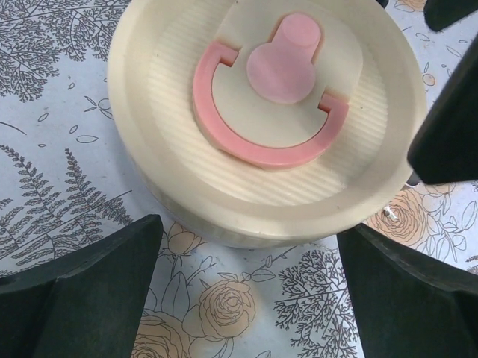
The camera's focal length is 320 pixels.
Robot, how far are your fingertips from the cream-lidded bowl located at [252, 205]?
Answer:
0.050 m.
